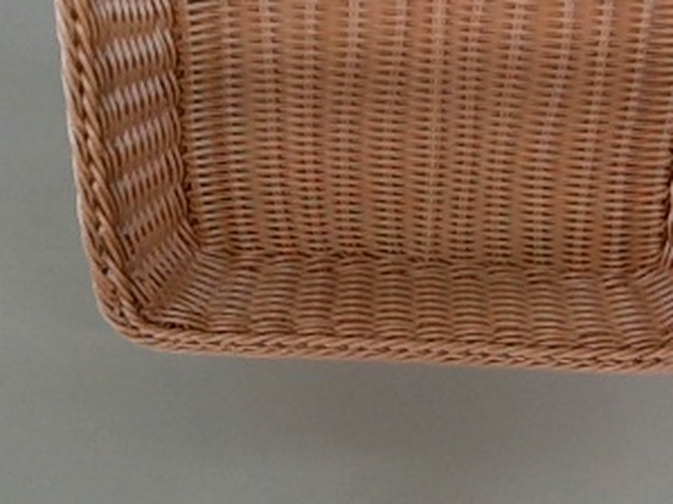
the point at (372, 406) observed depth:
556mm.
the brown basket located at (120, 109) camera depth:
451mm.
the point at (217, 237) range from camera:
515mm.
depth reading for the point at (653, 320):
468mm.
the point at (244, 151) distance to camera:
494mm.
the point at (304, 158) distance from viewpoint:
491mm.
